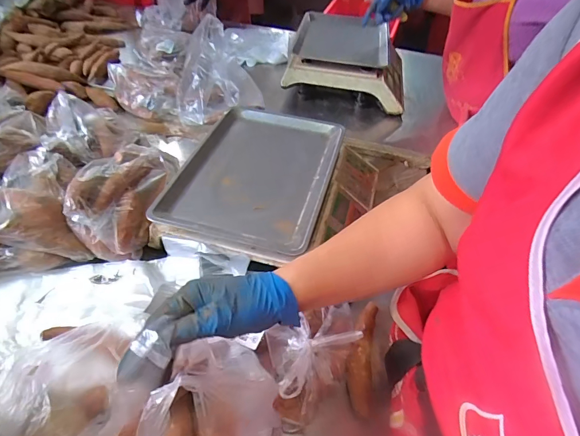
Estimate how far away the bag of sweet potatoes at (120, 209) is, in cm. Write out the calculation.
Opposite edges: (139, 145), (95, 257)
Real size: about 20.0 cm
Apparent size = sqrt((139 - 95)^2 + (257 - 145)^2) = 120 px
Focal length: about 370 px
Depth = focal length * real size / apparent size = 370 * 20.0 / 120 = 61.7 cm
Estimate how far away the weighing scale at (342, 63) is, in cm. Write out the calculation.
Opposite edges: (288, 44), (402, 72)
Real size: about 31.8 cm
Apparent size = sqrt((402 - 288)^2 + (72 - 44)^2) = 117 px
Depth = focal length * real size / apparent size = 370 * 31.8 / 117 = 100.6 cm
